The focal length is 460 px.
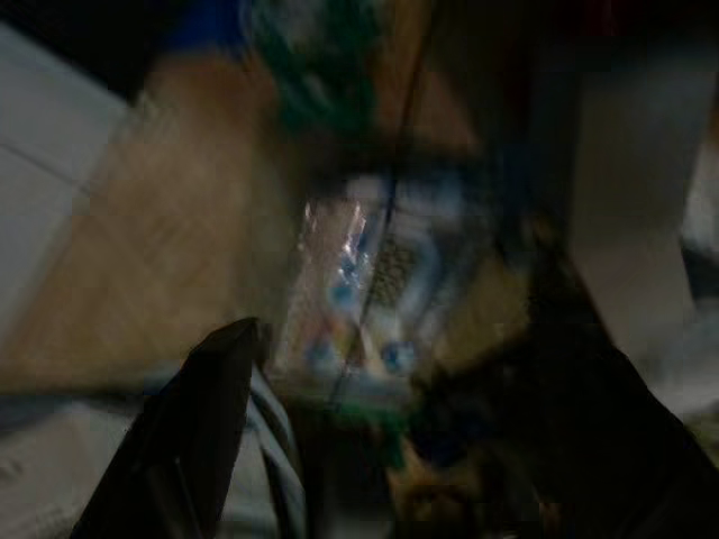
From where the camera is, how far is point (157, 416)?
0.071 metres

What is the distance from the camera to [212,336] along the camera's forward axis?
0.312ft

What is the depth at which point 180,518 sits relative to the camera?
67 millimetres

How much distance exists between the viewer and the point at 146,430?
0.224ft

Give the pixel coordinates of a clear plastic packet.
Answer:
(366, 299)

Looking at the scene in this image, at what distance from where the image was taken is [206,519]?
0.242 feet

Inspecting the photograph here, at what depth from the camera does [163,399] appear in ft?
0.247

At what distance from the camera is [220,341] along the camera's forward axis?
0.297 feet

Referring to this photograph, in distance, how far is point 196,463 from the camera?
0.069 meters
